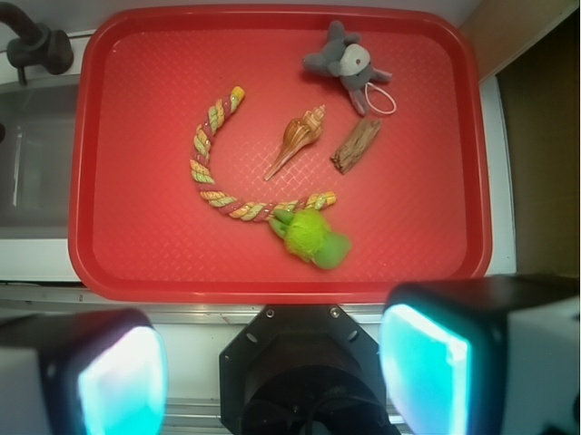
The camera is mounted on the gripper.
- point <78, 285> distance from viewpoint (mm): 288
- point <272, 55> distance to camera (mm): 303
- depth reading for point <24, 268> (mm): 288
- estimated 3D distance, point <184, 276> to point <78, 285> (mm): 110
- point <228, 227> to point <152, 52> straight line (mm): 203
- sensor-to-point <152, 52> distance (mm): 303
